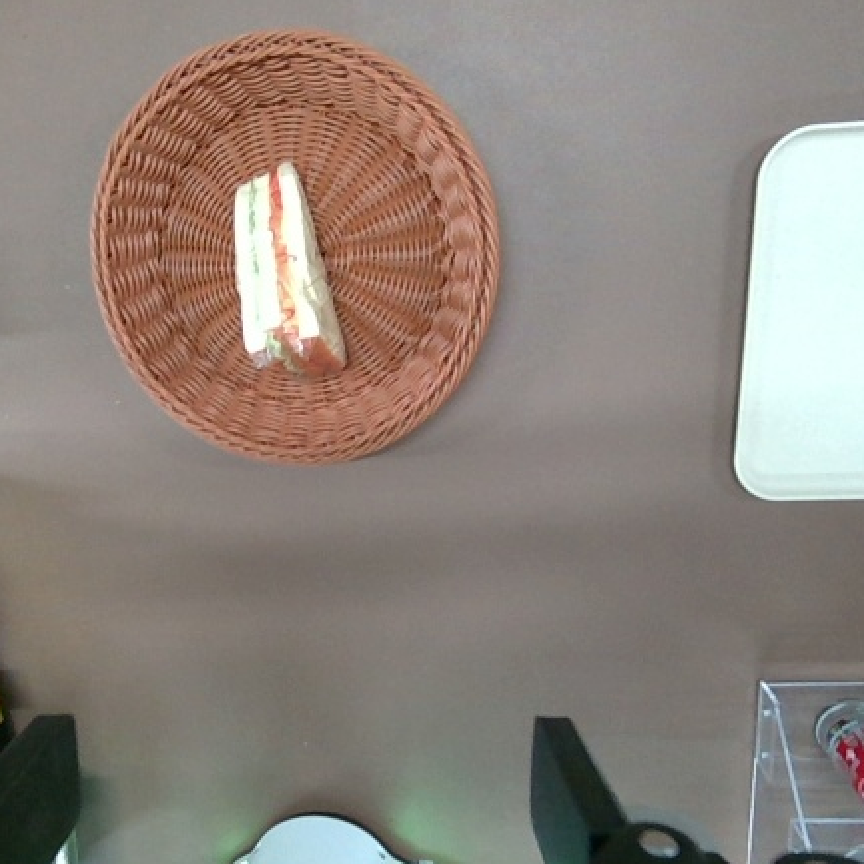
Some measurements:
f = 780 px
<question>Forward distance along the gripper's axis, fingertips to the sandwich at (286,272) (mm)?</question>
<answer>Around 373 millimeters forward.</answer>
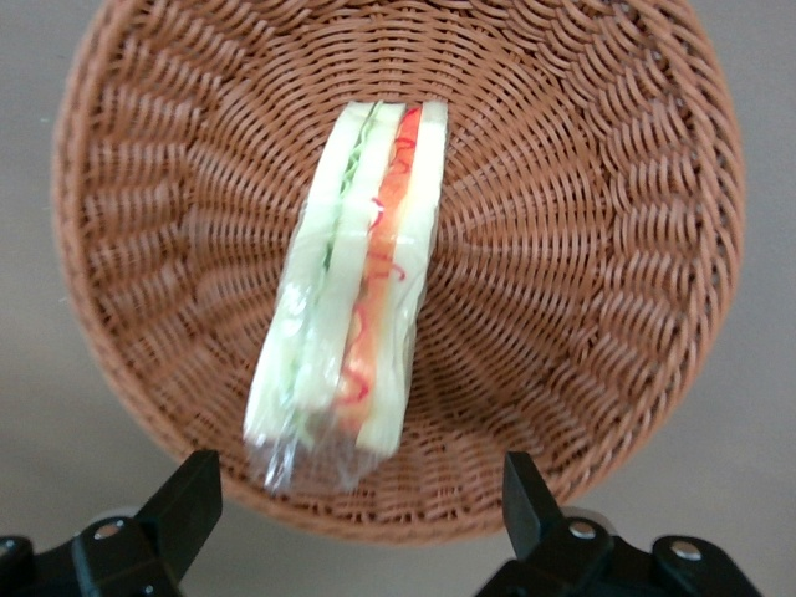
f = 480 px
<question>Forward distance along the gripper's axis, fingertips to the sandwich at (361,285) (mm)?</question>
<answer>Around 20 millimeters forward.</answer>
